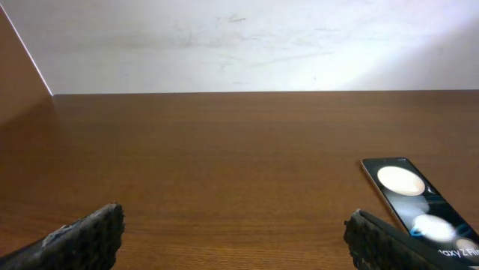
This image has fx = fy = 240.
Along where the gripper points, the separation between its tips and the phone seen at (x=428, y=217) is 5.5 inches.
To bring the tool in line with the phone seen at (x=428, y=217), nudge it right.
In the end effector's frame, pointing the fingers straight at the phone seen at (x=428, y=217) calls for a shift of 8.7 inches to the right and 5.4 inches down.
